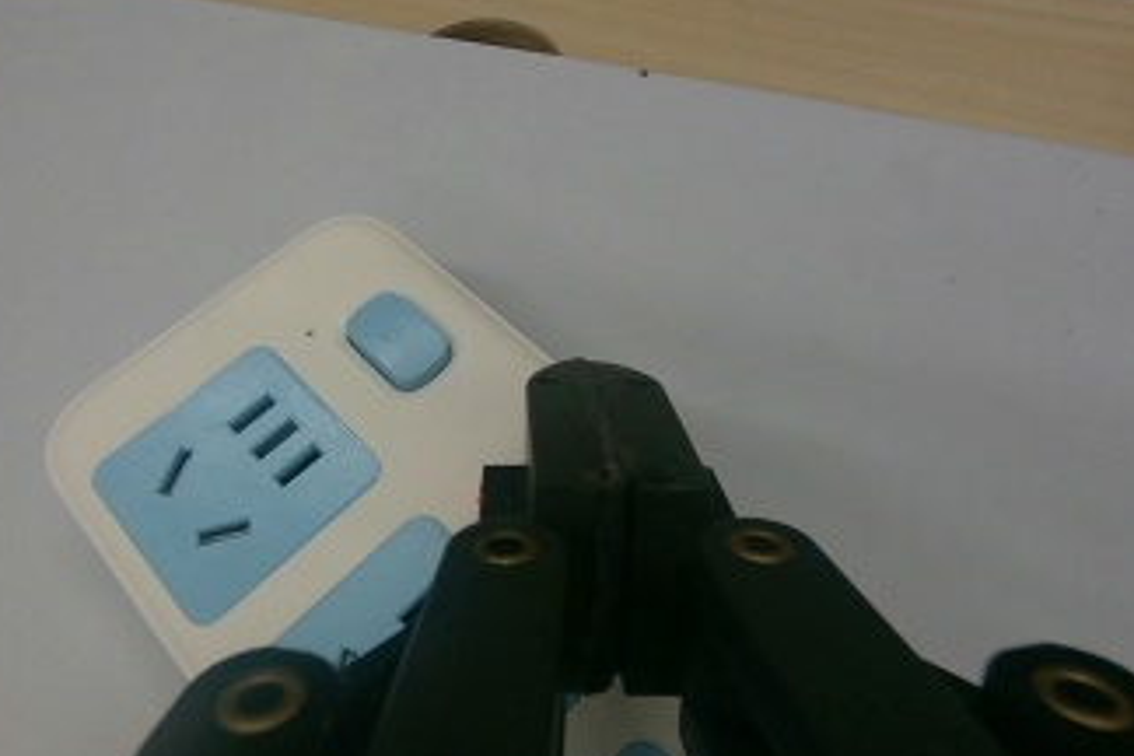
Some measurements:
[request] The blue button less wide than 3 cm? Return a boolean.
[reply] true
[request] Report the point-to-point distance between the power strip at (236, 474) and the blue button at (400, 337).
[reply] 3.3 cm
